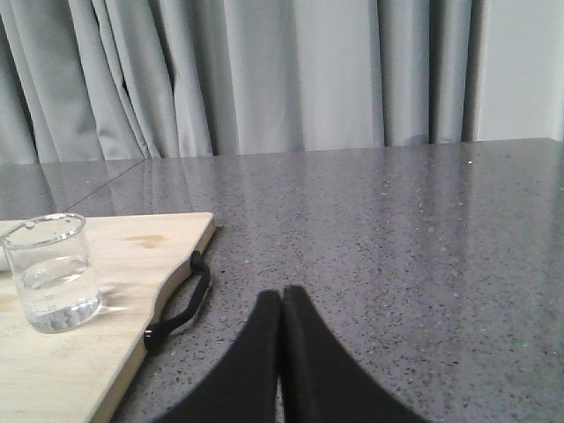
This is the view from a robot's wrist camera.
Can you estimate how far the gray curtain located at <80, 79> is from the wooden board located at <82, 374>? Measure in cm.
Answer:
The distance is about 65.6cm.
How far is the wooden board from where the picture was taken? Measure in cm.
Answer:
It's about 22.7cm away.
